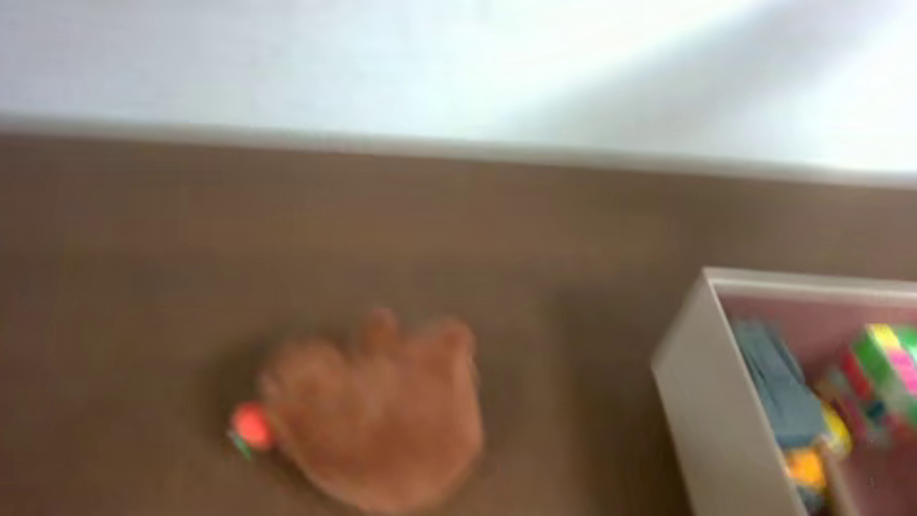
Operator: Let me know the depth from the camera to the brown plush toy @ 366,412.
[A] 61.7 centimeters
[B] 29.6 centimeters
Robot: B
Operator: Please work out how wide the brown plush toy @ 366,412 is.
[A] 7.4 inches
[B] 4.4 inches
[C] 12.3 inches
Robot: B
